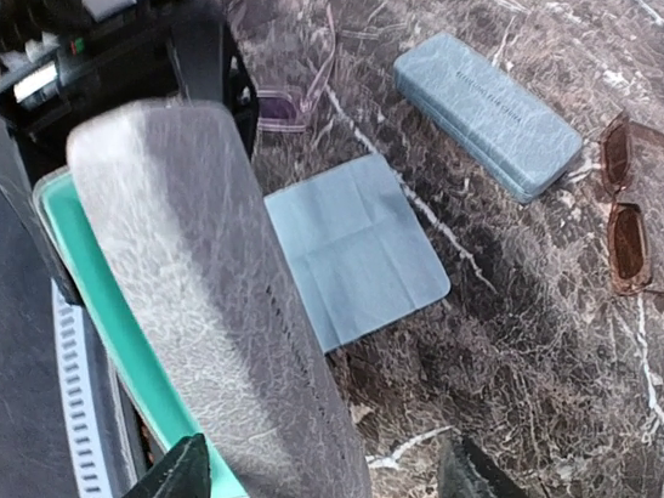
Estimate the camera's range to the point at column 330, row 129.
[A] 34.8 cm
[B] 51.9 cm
[A]
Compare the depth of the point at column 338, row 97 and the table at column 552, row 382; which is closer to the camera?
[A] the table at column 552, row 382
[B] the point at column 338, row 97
[A]
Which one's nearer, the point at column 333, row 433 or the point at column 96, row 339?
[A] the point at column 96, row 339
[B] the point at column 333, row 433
[B]
